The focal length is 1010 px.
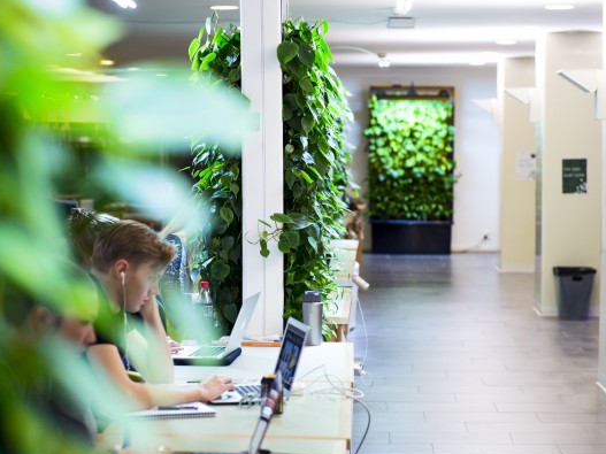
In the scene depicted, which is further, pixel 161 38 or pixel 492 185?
pixel 492 185

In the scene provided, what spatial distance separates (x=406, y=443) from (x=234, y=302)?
136 centimetres

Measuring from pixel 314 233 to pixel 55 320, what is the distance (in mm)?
4951

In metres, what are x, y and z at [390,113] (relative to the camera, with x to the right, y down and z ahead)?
(1.53, -1.99, 17.65)

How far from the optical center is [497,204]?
707 inches

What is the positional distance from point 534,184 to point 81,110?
1459 centimetres

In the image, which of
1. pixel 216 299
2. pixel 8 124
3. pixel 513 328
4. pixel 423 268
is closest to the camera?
pixel 8 124

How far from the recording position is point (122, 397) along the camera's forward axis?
1.36 ft

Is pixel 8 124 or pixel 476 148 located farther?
pixel 476 148

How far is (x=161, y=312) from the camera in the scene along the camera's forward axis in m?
5.07

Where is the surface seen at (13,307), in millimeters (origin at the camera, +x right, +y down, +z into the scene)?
(-112, 31, 389)

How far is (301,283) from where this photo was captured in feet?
17.7

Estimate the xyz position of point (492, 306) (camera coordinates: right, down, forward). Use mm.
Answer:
(2149, 898, 11410)

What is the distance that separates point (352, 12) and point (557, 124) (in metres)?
2.53

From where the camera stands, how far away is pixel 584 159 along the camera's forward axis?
10.7 meters

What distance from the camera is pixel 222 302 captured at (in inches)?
216

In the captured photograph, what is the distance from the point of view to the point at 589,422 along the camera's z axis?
637 centimetres

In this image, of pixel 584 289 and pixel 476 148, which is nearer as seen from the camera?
pixel 584 289

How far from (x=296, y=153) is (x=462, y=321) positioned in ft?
17.9

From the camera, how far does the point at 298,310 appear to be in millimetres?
5379

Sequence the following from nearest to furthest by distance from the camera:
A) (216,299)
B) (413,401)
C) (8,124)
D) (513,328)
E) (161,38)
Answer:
(8,124)
(216,299)
(413,401)
(513,328)
(161,38)

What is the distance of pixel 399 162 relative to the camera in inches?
695

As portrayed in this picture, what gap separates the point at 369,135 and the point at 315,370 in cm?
1375
